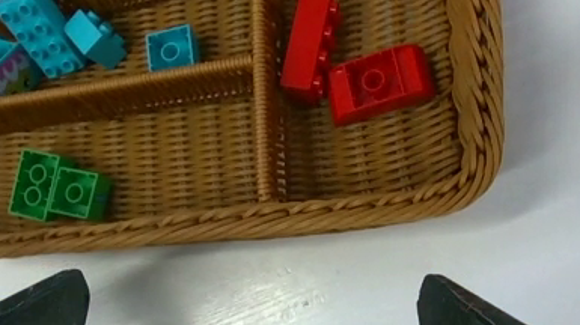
Would the green brick located at (59, 188) be to the left of the fingers in this picture? Answer in JSON.
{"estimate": true}

From what you can see on screen, is the brown woven wicker tray located at (473, 82) up or down from the green brick located at (59, 188)? Answer in JSON.
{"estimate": "up"}

In the frame, is the green brick located at (59, 188) to the right or to the left of the brown woven wicker tray located at (473, 82)? Answer in JSON.
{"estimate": "left"}

